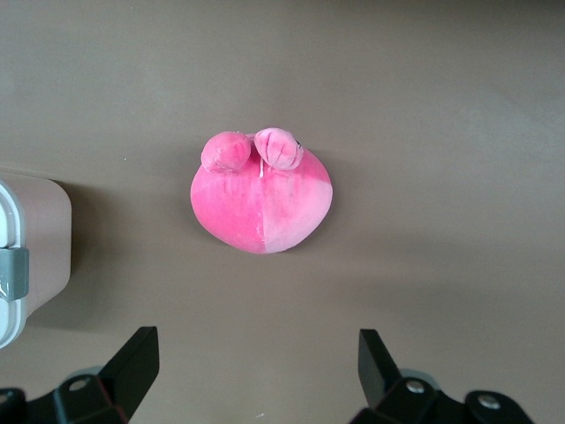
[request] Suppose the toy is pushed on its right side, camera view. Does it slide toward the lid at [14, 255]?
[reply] Yes
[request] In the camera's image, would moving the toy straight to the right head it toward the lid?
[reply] No
